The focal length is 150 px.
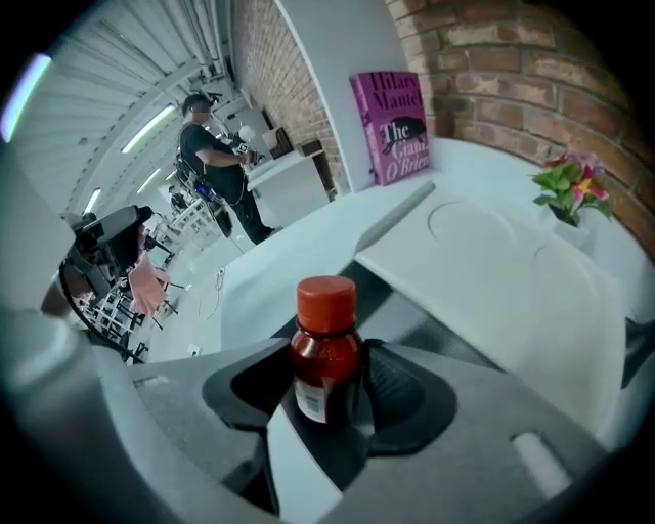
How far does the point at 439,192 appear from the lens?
0.481 ft

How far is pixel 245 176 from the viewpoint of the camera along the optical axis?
1171mm

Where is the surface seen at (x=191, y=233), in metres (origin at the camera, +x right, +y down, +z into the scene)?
(-2.563, -0.514, 2.314)

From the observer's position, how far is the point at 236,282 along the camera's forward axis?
0.270 metres

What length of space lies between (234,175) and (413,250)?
1.443m

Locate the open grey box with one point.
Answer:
(431, 331)

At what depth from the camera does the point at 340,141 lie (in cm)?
26.2

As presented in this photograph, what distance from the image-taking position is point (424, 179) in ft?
0.971

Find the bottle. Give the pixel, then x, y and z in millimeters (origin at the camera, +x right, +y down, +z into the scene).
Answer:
[325, 352], at (-1, 52, 80)

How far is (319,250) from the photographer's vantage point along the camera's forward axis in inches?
10.11

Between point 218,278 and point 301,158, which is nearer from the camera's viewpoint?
point 301,158

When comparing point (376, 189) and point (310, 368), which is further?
point (376, 189)

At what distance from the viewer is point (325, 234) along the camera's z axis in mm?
279

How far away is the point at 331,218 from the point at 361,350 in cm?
26.1

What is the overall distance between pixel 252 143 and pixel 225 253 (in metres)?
1.636

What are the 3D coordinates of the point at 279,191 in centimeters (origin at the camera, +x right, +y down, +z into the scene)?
(-37.0, -53.1, 109.1)

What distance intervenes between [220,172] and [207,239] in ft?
7.032

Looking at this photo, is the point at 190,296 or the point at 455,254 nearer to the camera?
the point at 455,254

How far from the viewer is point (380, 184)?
332 mm
